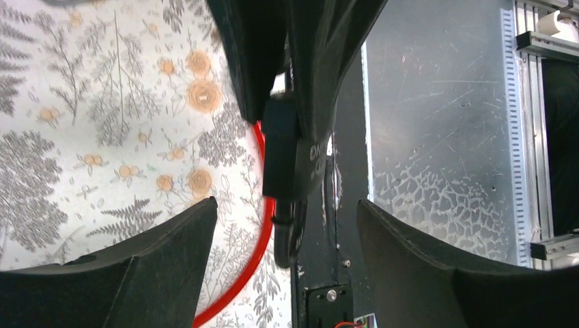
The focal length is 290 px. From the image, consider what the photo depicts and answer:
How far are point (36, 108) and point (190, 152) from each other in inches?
6.23

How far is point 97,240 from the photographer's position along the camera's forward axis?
0.31 metres

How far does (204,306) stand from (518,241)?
1.940ft

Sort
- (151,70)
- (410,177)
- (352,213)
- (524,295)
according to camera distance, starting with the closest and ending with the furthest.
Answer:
1. (524,295)
2. (151,70)
3. (352,213)
4. (410,177)

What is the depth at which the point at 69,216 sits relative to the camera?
12.05 inches

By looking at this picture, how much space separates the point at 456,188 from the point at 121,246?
1.791 feet

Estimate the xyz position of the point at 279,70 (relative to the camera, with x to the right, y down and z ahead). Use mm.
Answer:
(-5, -45, 135)

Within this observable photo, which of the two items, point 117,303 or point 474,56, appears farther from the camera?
point 474,56

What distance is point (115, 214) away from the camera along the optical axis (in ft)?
1.05

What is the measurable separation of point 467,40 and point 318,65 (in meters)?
0.59

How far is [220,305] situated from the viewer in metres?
0.35

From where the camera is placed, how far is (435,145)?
0.50 meters

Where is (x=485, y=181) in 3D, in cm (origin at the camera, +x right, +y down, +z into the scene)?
(36.3, 2.7, 54.2)

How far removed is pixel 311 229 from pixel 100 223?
25.3 cm

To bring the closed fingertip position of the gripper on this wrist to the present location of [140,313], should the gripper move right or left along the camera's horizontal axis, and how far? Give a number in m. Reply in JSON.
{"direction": "left", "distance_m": 0.036}

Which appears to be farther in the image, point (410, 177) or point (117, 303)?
point (410, 177)

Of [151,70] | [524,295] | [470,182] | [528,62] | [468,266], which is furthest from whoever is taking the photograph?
[528,62]

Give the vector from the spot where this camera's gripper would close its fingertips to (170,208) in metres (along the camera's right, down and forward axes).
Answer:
(-0.139, 0.030, 0.194)

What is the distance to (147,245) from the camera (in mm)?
86

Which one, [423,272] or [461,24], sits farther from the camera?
[461,24]

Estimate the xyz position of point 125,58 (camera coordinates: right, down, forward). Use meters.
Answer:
(-0.190, -0.125, 0.334)

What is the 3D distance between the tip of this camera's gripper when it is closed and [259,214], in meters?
0.24

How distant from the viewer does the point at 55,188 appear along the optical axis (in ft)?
0.99

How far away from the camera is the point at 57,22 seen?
312 mm

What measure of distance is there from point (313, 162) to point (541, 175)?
70.1 cm

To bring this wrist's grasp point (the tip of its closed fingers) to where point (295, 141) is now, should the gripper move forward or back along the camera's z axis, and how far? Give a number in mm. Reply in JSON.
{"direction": "back", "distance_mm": 28}

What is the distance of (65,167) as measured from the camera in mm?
307
